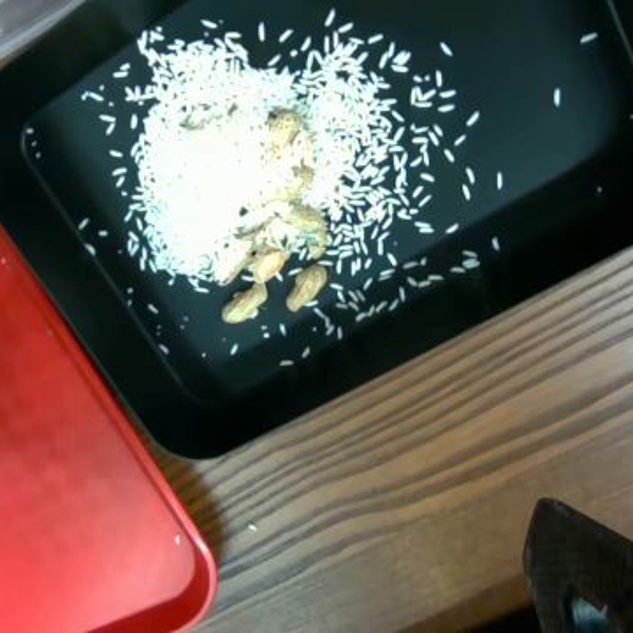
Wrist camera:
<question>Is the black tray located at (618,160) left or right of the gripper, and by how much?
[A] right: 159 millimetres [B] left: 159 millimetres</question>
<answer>[A] right: 159 millimetres</answer>
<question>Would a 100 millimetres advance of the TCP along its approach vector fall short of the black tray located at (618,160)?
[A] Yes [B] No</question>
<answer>[A] Yes</answer>
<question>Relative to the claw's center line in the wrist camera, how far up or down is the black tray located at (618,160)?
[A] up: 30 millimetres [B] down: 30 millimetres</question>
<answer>[A] up: 30 millimetres</answer>
